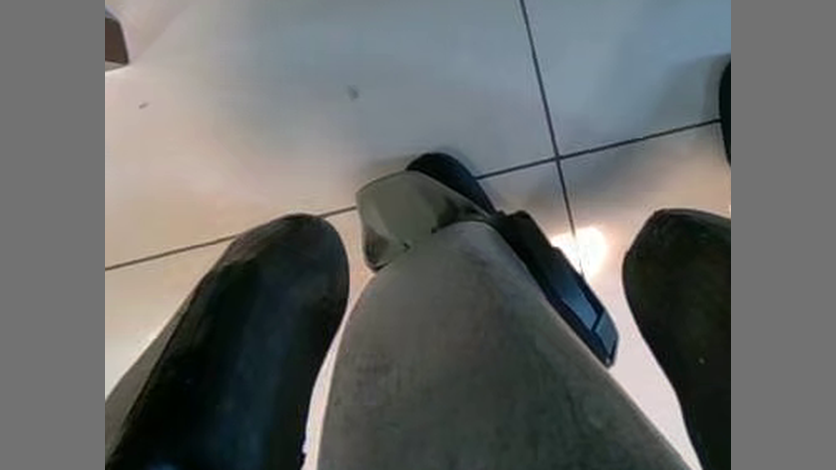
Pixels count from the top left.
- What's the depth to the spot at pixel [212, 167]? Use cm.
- approximately 61.5 centimeters
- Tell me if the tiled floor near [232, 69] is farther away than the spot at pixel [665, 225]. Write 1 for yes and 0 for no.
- 1
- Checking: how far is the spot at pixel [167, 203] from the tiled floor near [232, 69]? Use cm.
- approximately 13.6 centimeters
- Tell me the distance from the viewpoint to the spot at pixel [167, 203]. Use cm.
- approximately 62.1 centimeters
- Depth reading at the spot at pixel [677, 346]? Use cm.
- approximately 8.9 centimeters
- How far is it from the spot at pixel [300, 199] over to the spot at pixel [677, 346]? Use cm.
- approximately 55.3 centimeters
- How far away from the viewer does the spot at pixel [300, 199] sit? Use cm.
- approximately 62.2 centimeters
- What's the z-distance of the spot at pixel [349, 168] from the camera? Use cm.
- approximately 61.6 centimeters
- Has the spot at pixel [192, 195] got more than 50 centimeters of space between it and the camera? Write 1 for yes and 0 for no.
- 1
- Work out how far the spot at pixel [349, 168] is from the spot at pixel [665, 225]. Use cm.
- approximately 53.2 centimeters
